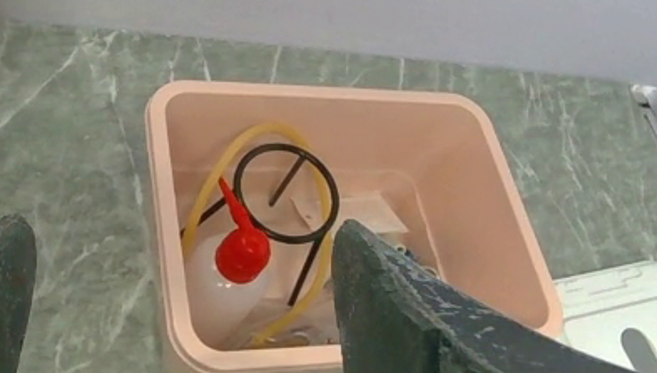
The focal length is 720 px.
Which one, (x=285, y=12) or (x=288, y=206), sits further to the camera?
(x=285, y=12)

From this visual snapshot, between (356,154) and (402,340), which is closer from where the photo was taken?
(402,340)

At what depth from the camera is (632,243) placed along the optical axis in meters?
0.84

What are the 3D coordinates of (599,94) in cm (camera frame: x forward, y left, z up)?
(94.6, -32.8, 11.5)

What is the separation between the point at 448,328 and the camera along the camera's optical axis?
0.301ft

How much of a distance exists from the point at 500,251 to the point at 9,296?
1.694 ft

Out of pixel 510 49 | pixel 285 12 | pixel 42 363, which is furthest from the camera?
pixel 510 49

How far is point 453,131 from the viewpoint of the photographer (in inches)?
25.16

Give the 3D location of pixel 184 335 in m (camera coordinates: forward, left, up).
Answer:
(0.431, 0.087, -0.089)

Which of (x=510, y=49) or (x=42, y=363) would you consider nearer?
(x=42, y=363)

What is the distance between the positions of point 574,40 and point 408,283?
83.6 centimetres

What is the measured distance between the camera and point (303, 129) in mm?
595

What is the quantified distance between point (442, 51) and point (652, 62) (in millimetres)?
289

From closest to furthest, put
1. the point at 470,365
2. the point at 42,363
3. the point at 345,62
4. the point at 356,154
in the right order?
1. the point at 470,365
2. the point at 42,363
3. the point at 356,154
4. the point at 345,62

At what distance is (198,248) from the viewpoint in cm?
51.4

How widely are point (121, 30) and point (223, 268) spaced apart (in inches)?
13.05

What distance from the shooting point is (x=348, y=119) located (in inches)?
23.27

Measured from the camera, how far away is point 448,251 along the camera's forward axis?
2.153 ft

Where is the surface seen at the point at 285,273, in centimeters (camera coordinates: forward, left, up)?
(58.1, 3.7, -6.9)

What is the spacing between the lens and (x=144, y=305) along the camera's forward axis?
57.9cm

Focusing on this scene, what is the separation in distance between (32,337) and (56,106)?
217 mm

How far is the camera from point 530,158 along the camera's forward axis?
0.84 meters

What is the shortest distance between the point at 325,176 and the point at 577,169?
1.354 ft
